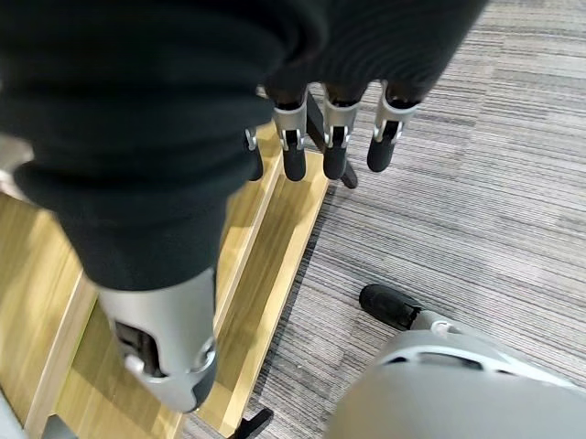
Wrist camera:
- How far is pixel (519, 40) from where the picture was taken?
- 0.518 m.
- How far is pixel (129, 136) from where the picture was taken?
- 0.040 m.
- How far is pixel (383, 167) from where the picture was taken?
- 0.182 m.
